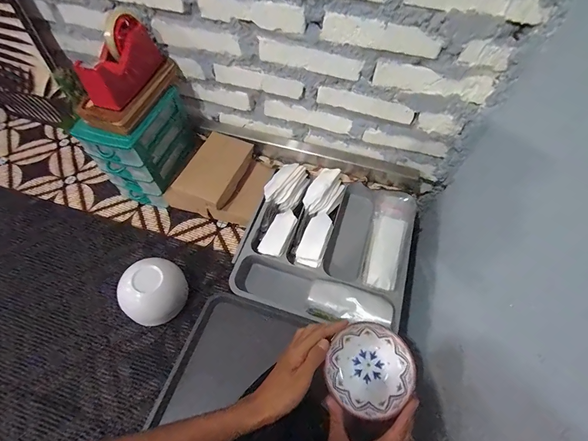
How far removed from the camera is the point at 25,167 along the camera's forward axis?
807mm

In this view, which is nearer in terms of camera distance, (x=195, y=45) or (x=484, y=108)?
(x=484, y=108)

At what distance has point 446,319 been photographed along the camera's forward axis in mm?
534

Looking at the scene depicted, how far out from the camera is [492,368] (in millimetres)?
374

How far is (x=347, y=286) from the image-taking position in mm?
576

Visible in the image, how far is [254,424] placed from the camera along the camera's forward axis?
0.36m

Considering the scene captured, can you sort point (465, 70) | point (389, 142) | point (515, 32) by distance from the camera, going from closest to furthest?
1. point (515, 32)
2. point (465, 70)
3. point (389, 142)

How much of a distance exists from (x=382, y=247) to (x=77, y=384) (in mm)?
611

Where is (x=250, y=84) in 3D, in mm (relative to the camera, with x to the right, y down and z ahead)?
(-92, -289, 647)

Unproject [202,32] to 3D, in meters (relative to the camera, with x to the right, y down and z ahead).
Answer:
(-0.181, -0.371, 0.600)

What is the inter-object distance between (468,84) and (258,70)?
0.39 meters

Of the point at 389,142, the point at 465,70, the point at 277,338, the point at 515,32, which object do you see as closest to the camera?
the point at 515,32

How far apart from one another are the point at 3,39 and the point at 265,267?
2.745ft

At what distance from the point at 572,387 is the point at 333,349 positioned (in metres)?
0.27

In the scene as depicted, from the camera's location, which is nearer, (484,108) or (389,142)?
(484,108)

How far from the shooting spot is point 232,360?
0.56 meters

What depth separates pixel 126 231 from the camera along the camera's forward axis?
72.1 centimetres

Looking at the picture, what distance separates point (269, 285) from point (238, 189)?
0.23 meters

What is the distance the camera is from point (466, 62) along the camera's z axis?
1.572ft

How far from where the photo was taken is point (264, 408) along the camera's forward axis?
370mm

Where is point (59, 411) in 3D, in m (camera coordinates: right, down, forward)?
(-0.397, 0.323, 0.513)

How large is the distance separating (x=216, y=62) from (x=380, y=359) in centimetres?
62.3

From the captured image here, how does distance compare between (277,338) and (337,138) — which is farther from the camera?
(337,138)
